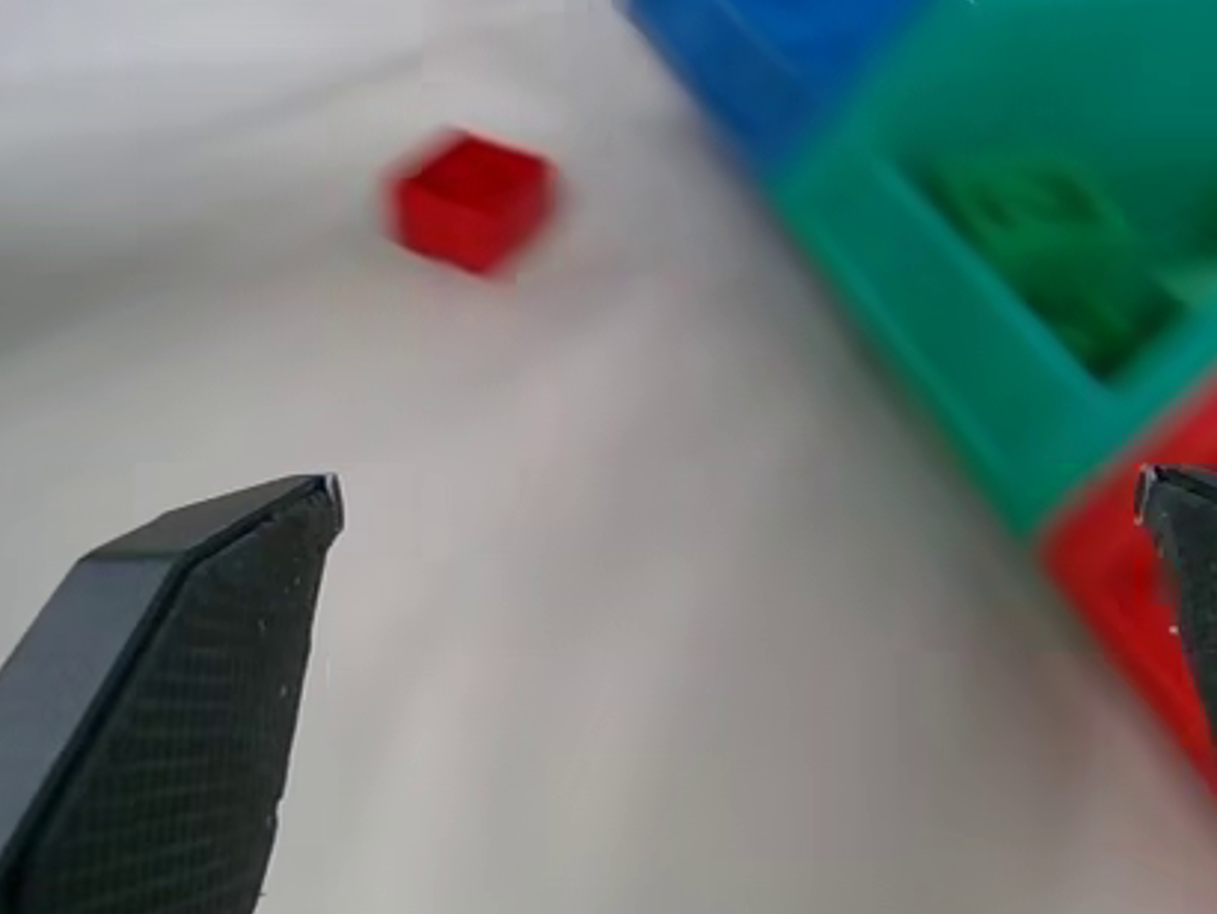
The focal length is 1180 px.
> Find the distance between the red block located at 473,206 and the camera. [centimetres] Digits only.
30
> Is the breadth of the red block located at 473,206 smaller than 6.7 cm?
Yep
